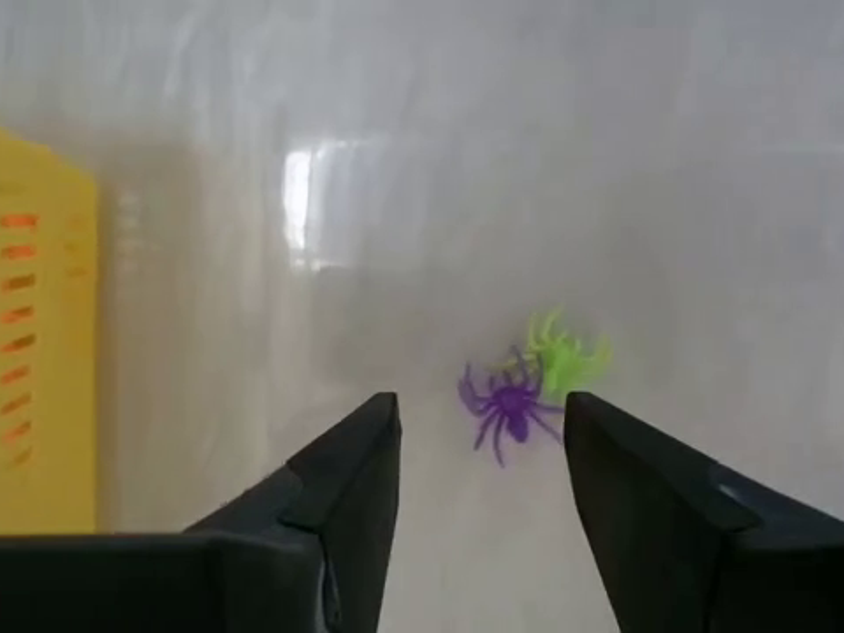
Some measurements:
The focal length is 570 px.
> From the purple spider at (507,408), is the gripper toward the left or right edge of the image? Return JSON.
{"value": "left"}
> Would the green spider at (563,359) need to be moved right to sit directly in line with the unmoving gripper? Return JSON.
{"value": false}
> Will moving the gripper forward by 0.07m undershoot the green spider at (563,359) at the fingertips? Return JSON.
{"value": false}
